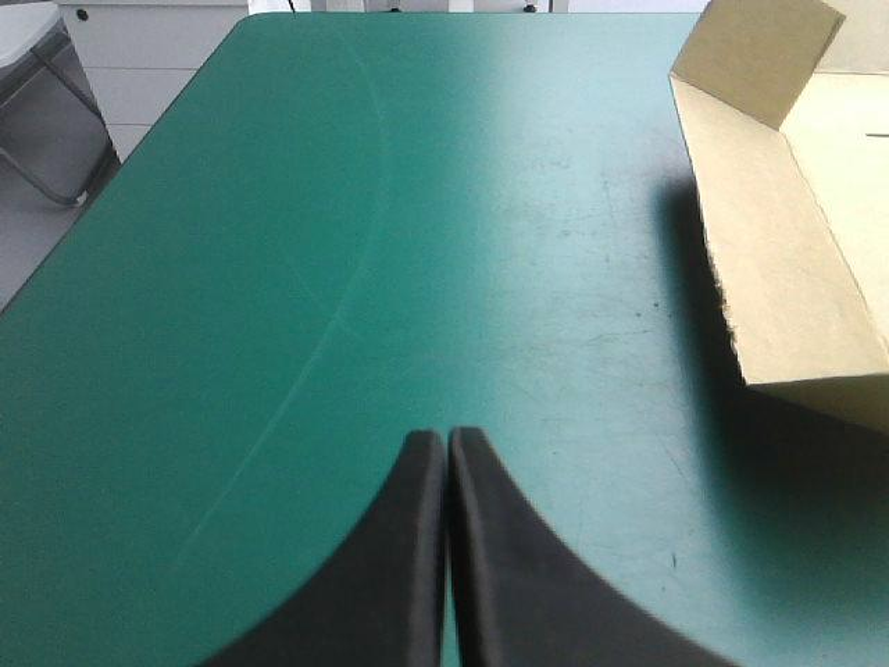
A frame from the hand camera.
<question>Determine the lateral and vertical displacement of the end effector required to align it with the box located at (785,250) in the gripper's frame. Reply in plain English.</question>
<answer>In gripper coordinates, pointing the fingers straight at the box located at (785,250) calls for a shift of 7.2 in right and 1.3 in down.</answer>
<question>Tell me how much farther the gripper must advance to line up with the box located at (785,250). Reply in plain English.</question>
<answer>Along where the gripper points, the separation between its tips and the box located at (785,250) is 9.8 in.</answer>
